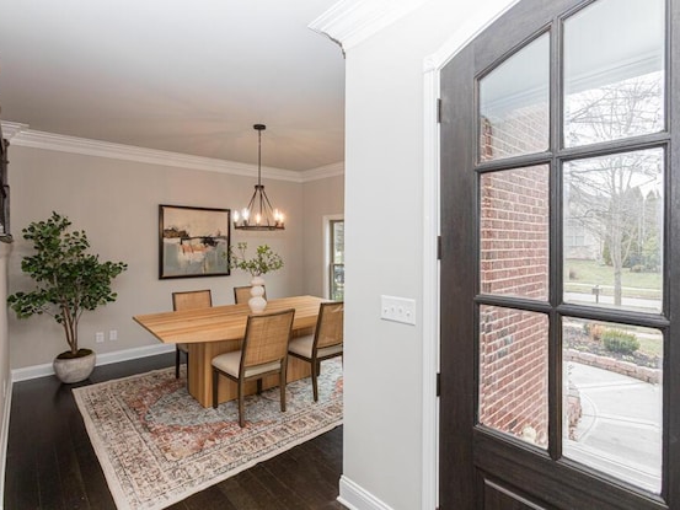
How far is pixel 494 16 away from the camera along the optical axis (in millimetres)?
1396

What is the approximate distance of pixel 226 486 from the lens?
2293 millimetres

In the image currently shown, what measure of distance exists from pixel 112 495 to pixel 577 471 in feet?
7.91

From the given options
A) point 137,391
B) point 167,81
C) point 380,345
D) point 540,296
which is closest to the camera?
point 540,296

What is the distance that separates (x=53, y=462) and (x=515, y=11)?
3.61 meters

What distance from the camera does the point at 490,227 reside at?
146 cm

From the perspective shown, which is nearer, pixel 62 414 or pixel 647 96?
pixel 647 96

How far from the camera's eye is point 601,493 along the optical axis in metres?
1.15

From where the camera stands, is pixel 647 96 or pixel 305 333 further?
pixel 305 333

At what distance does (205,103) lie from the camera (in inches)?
132

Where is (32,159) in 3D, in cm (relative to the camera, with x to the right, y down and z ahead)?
(-339, -106, 412)

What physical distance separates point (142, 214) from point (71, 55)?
262 centimetres

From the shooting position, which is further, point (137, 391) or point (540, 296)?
point (137, 391)

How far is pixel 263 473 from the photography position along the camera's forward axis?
2.42 metres

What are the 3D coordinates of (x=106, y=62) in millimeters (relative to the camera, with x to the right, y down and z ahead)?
(-1610, -1331, 2579)

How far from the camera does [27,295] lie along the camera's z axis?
3707mm

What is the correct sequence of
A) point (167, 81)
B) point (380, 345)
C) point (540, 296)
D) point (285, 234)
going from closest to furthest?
point (540, 296)
point (380, 345)
point (167, 81)
point (285, 234)

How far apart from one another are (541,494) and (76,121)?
15.2 feet

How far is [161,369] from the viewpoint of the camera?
4360mm

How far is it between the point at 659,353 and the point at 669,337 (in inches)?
2.2

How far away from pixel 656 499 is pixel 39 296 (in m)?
4.73

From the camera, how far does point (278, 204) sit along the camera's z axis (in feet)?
20.5

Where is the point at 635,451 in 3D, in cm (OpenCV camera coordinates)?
(86, 57, 111)
